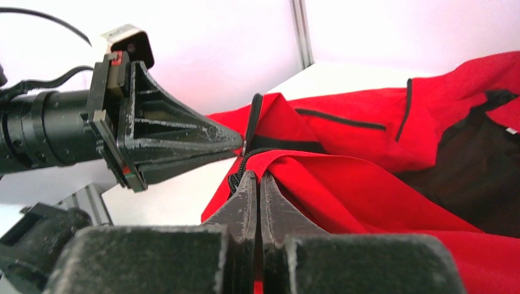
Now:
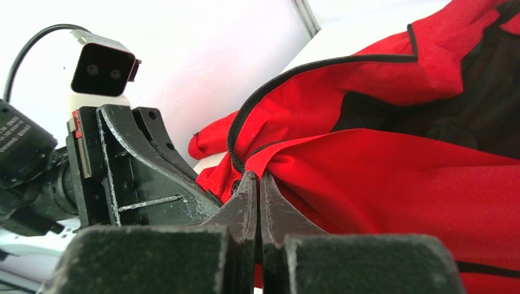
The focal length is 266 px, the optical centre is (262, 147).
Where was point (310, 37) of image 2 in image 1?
[302, 67]
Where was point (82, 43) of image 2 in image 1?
moved
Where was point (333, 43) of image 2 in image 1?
[323, 81]
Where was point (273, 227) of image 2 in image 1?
on the gripper
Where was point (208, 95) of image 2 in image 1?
[187, 93]
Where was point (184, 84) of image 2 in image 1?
[165, 74]
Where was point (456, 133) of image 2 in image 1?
hidden
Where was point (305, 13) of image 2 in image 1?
[304, 43]
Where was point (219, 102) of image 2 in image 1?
[195, 103]
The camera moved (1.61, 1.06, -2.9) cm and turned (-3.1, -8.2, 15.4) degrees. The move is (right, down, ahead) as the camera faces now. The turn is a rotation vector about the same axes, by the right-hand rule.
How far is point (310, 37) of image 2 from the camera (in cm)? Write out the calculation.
Same point in image 1: (302, 67)
Lens distortion: small
Without the rotation = (302, 67) rotated by (3.1, 8.2, -15.4) degrees = (317, 35)
Disparity in x = 317 − 310 = 7 px, too small to triangulate
Depth by eye ≈ 88.7 cm
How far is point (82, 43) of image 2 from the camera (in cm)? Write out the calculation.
Same point in image 1: it moved, so can't triangulate
Depth by eye ≈ 18.4 cm
